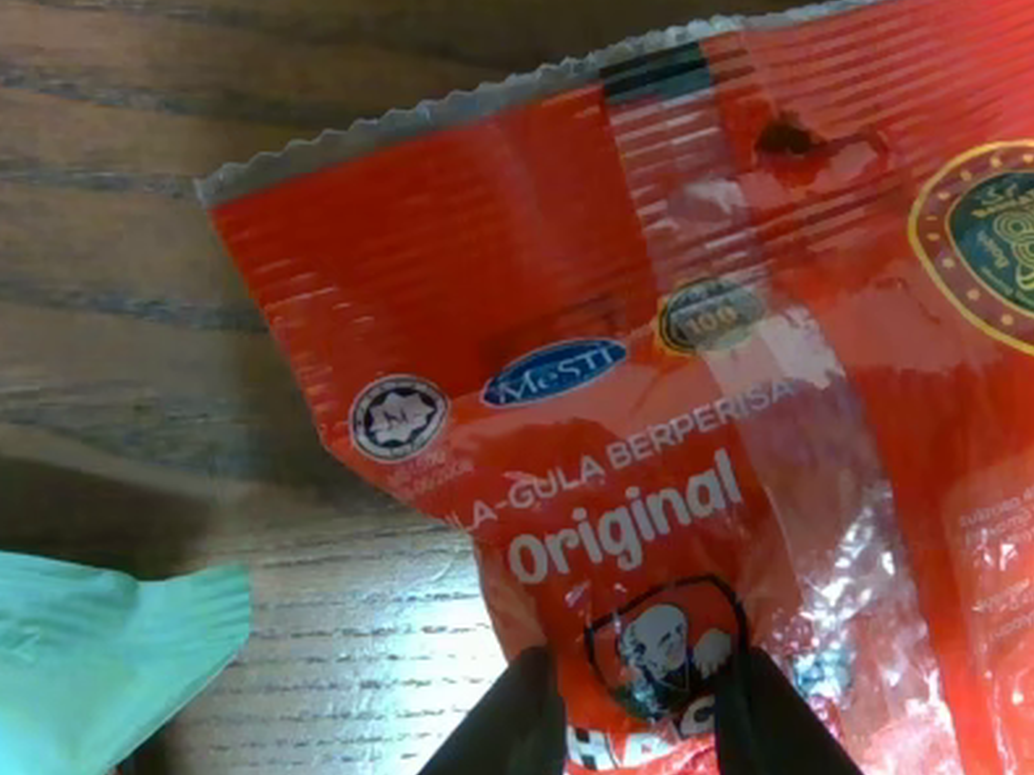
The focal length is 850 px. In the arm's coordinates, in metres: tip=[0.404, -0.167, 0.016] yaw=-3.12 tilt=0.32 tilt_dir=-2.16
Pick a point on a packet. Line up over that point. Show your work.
Packet: pixel (768, 305)
Going straight down, the gripper lands at: (624, 695)
Gap right in the image ≈ 0.014 m
Gap up in the image ≈ 0.044 m
Image right, in the arm's axes = (cos(yaw), sin(yaw)) = (cos(-3.12), sin(-3.12)) = (-1.000, -0.022)
Image up, in the arm's axes = (-sin(yaw), cos(yaw)) = (0.022, -1.000)
Move = gap right · image right + gap up · image up = 0.014 · (-1.000, -0.022) + 0.044 · (0.022, -1.000) = (-0.013, -0.044) m
New position = tip + move = (0.404, -0.167) + (-0.013, -0.044) = (0.391, -0.211) m
Length of the move = √((-0.013)² + (-0.044)²) = 0.046 m
Lined up before the move (within 0.02 m)? 0.046 ≥ 0.02, so no
